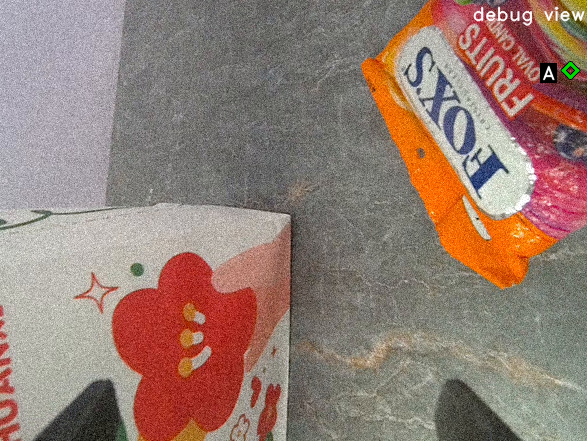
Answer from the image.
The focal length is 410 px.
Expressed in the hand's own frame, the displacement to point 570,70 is 106 mm right, 51 mm up and 81 mm forward.
